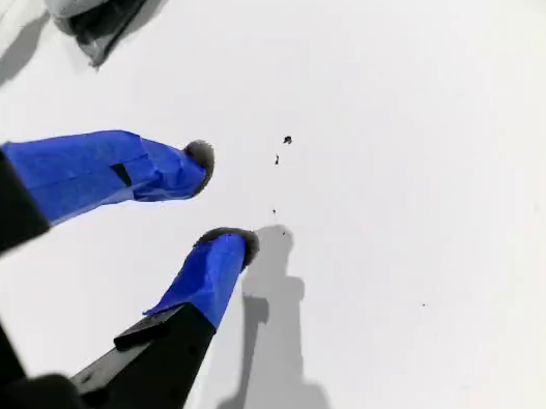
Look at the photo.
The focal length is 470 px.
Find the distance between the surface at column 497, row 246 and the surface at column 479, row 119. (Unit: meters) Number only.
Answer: 0.038
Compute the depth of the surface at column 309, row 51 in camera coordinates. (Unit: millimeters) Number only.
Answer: 186
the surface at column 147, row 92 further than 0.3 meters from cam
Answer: No
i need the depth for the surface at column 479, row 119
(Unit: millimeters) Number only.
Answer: 137
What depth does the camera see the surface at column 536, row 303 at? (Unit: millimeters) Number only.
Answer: 115
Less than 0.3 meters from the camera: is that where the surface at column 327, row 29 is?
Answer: Yes
